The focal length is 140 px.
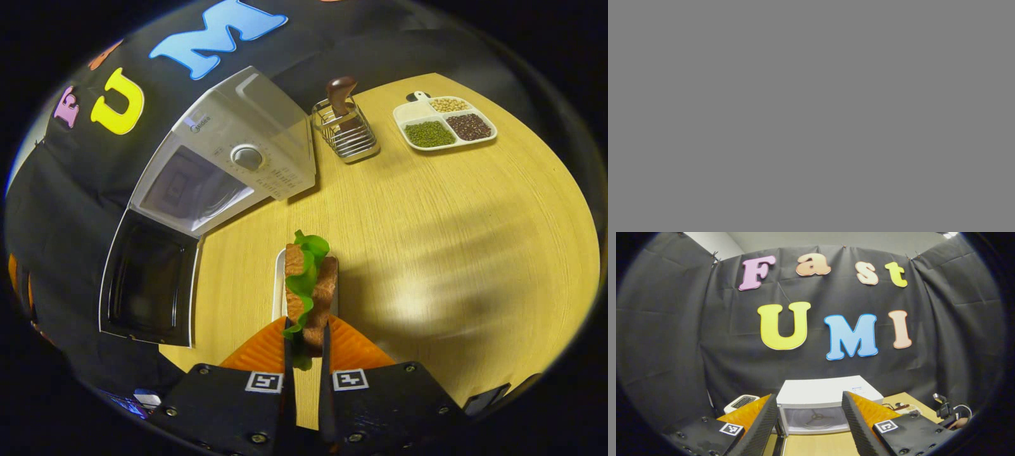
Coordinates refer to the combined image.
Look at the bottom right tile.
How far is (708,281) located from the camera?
29.02 inches

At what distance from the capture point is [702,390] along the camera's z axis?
0.657m

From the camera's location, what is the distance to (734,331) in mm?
761

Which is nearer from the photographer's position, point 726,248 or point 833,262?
point 833,262

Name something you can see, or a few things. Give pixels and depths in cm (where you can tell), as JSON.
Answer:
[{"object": "white toaster", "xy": [741, 401], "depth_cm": 56.1}, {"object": "door", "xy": [776, 453]}, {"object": "microwave", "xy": [825, 389], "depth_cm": 57.7}]

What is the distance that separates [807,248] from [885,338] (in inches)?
40.45

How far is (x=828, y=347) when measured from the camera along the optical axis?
0.815 meters

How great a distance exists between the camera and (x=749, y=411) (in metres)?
0.097

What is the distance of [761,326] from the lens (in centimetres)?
78.1

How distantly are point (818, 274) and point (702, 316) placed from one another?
96.0cm

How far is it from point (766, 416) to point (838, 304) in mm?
844

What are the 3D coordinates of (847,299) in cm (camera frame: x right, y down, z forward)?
(22.5, -33.7, 83.3)

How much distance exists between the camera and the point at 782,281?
815mm

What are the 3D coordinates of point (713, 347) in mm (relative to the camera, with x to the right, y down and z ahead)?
(-723, 42, 738)

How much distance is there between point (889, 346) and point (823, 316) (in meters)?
0.522

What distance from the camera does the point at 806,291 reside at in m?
0.821

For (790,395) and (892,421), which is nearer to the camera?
(892,421)

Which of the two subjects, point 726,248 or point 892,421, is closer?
point 892,421
